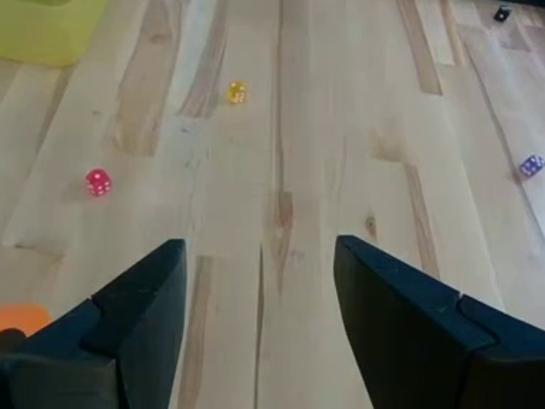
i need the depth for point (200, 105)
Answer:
39.6 centimetres.
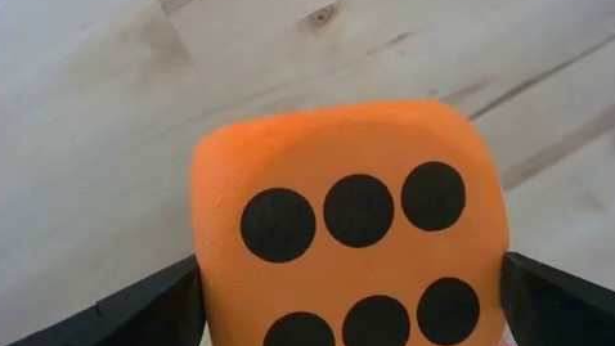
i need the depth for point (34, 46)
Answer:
20.3 centimetres.
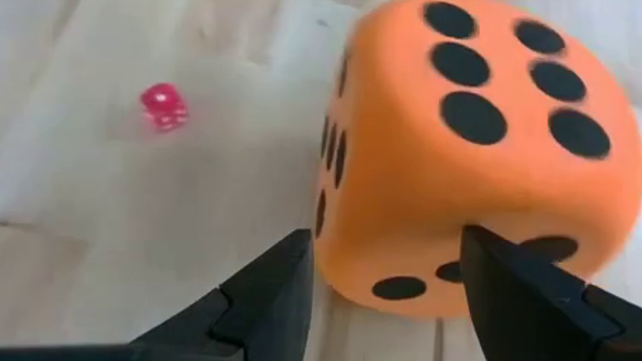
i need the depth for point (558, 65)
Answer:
12.3 centimetres.
